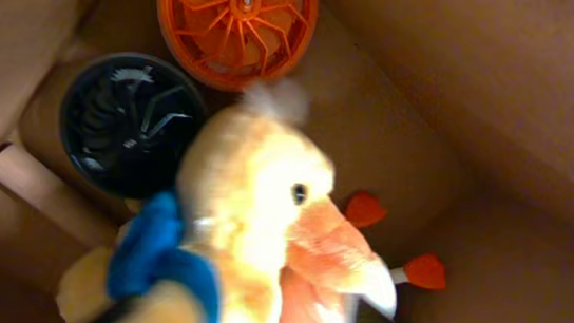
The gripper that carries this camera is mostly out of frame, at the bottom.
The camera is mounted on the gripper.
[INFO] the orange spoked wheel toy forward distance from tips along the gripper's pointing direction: 5.6 centimeters.
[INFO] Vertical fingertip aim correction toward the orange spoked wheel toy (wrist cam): Up.
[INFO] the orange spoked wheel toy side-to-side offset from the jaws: 0.1 centimeters to the left.
